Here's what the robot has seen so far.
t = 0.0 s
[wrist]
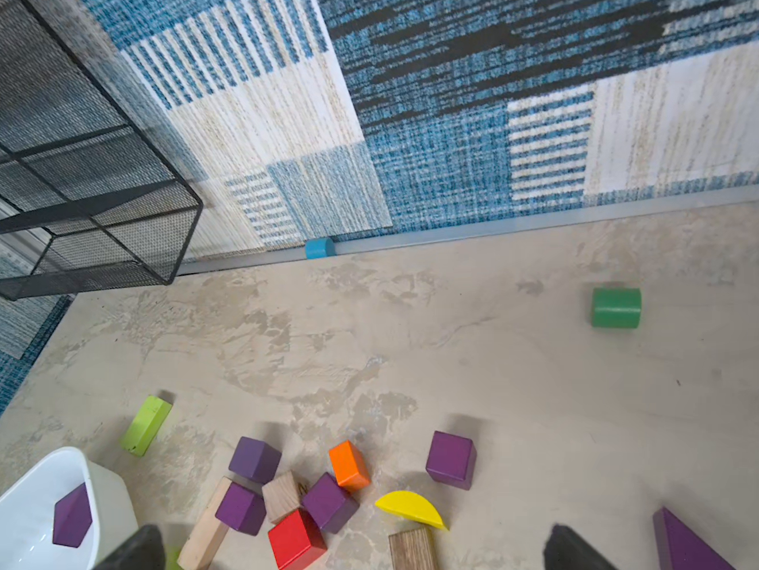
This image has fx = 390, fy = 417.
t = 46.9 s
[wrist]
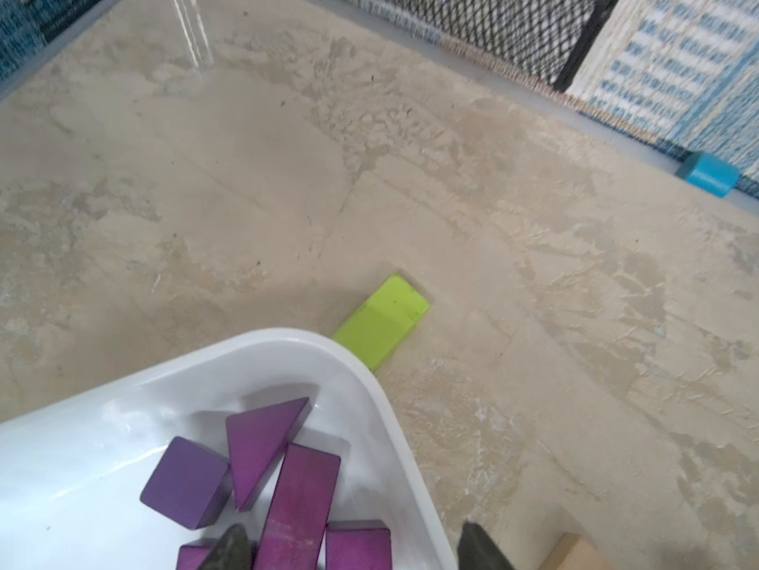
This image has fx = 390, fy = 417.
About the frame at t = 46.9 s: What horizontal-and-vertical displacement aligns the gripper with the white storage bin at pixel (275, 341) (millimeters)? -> The move is 36 millimetres to the left and 9 millimetres up.
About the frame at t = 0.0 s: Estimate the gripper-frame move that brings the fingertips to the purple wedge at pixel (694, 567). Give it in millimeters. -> 184 millimetres to the right, 113 millimetres down and 75 millimetres forward from the fingertips.
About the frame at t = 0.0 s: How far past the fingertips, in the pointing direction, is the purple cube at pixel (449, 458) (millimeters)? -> I'd say 157 millimetres.
